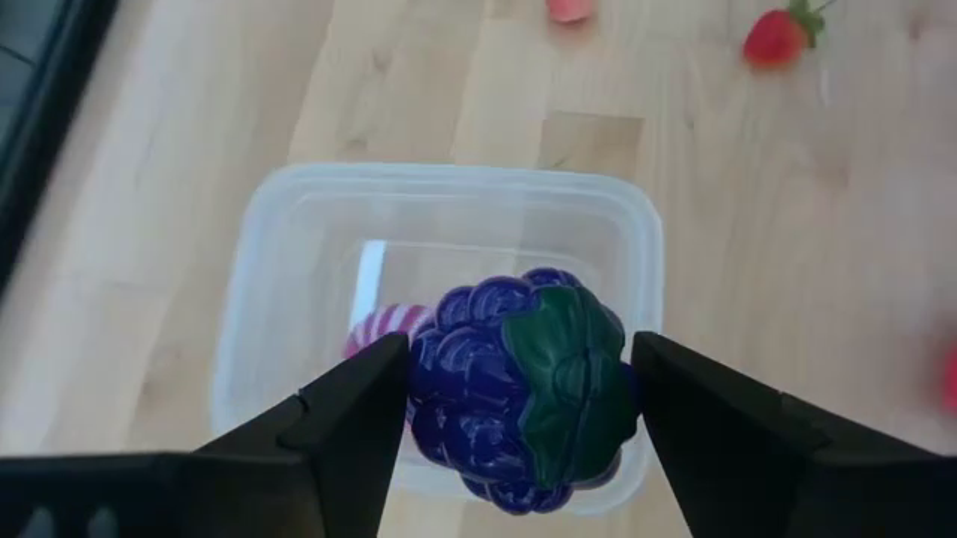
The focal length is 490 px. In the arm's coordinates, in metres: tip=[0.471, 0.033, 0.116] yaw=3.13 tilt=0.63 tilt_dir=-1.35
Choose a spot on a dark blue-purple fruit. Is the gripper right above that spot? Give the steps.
Dark blue-purple fruit: pixel (516, 390)
Spot straight below the gripper: (527, 357)
Gap right in the image ≈ -0.001 m
Gap up in the image ≈ -0.008 m
Image right, in the arm's axes = (cos(yaw), sin(yaw)) = (cos(3.13), sin(3.13)) = (-1.000, 0.012)
Image up, in the arm's axes = (-sin(yaw), cos(yaw)) = (-0.012, -1.000)
Move = gap right × image right + gap up × image up = -0.001 × (-1.000, 0.012) + (-0.008) × (-0.012, -1.000) = (0.001, 0.008) m
New position = tip + move = (0.471, 0.033) + (0.001, 0.008) = (0.472, 0.041) m
Distance to move = √(0.001² + 0.008²) = 0.008 m
Lined up (within 0.02 m)? 0.008 < 0.02, so yes
